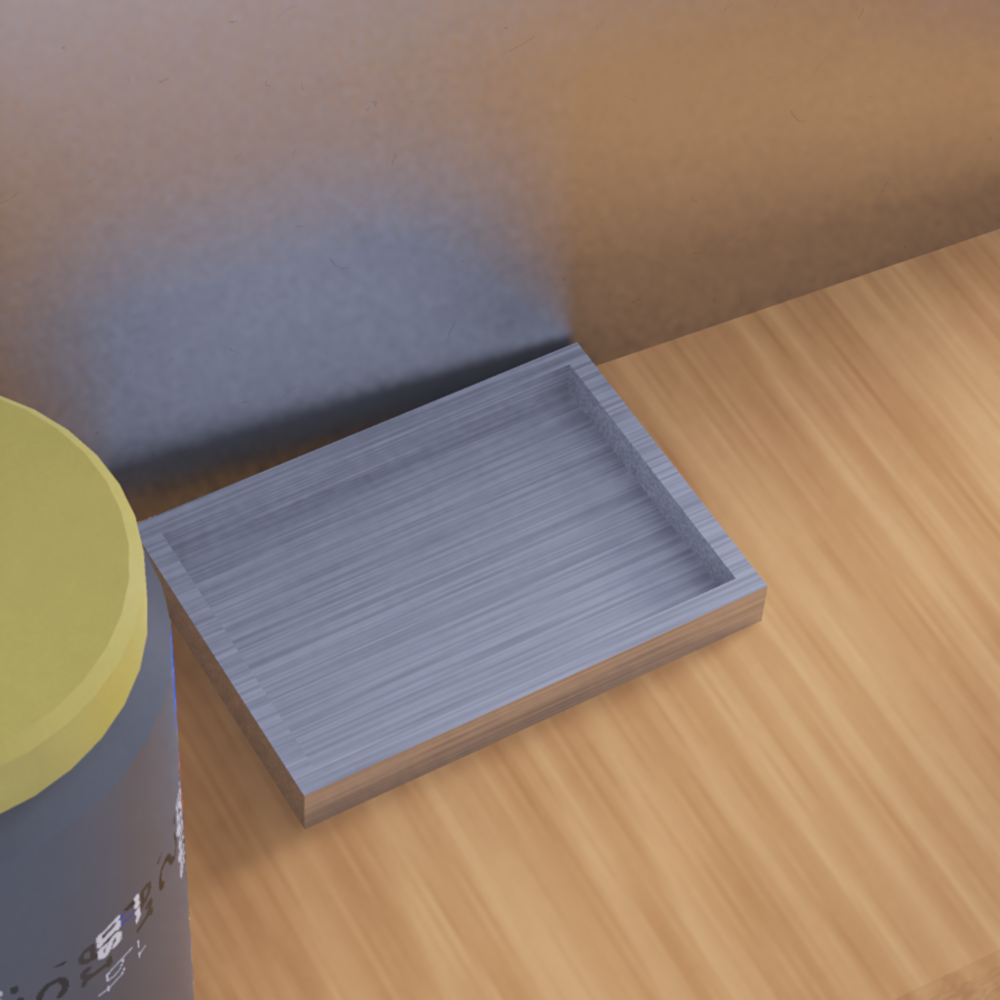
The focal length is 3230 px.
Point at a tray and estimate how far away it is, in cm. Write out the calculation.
Location: (446, 581)
Edges: (210, 681), (675, 468)
Apparent span = √((675 - 210)² + (681 - 468)²) = 511 px
Actual span ≈ 10.2 cm
Distance = focal length × actual span / apparent span = 3230 × 10.2 / 511 = 64.5 cm
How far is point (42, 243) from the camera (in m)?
0.57
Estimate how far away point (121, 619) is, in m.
0.46
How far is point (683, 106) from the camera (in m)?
0.62
